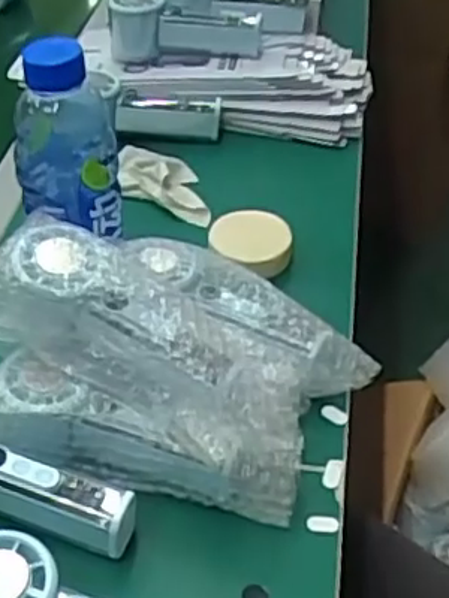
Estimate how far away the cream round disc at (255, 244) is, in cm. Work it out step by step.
Edge pixels: (207, 240), (293, 240)
Actual size: about 6.8 cm
Size in pixels = 293 - 207 = 86 px
Focal length: about 850 px
Depth = focal length * actual size / size in pixels = 850 * 6.8 / 86 = 67.2 cm
